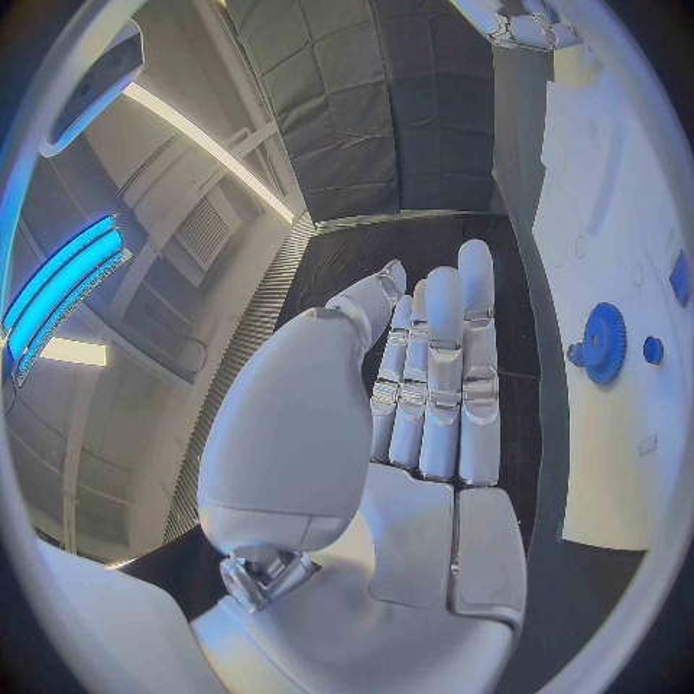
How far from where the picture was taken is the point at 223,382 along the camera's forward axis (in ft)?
3.479

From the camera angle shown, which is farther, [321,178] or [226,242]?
[226,242]

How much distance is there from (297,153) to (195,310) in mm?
1211

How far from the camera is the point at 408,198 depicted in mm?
1052

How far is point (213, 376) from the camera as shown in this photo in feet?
3.650

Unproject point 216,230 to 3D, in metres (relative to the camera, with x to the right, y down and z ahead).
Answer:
(-1.209, -0.850, 1.405)

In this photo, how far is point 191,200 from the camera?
3.324ft

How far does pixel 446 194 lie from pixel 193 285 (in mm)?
1933

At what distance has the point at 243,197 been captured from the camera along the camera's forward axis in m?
1.602

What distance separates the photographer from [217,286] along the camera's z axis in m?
1.411

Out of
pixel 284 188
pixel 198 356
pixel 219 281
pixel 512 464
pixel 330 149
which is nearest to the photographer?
pixel 512 464

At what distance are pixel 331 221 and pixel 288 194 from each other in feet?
4.003

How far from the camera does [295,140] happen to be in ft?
2.919

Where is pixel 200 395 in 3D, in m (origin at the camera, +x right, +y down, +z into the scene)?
(-1.007, 0.253, 1.075)

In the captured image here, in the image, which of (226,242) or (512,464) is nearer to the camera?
(512,464)

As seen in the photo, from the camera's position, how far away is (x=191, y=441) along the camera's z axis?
95.1 cm

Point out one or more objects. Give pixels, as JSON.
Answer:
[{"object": "little blue peg", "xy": [654, 350]}]

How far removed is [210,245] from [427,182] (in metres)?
1.740
